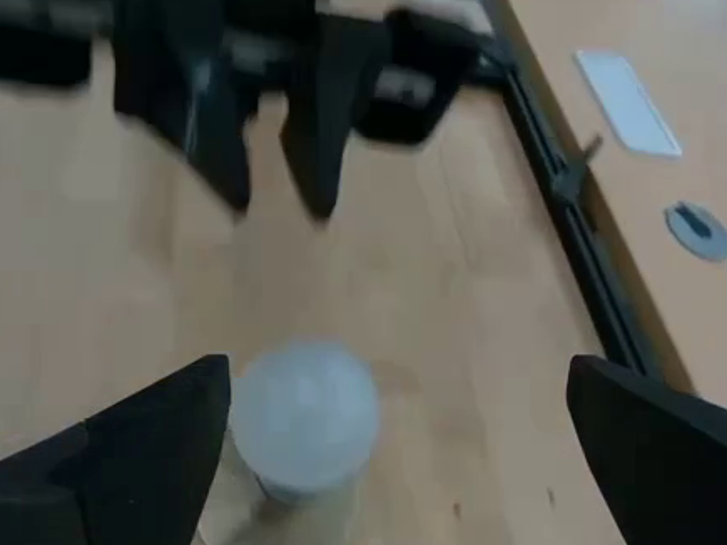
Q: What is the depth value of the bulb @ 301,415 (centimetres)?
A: Depth: 20.8 cm.
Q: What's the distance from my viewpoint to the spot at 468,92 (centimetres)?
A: It's about 60.5 cm away.
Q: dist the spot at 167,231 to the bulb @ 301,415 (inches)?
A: Approximately 9.7 in.
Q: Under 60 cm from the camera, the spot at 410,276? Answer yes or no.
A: yes
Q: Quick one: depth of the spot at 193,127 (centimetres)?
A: It's about 16.1 cm away.
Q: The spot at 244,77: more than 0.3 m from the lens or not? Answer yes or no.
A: no
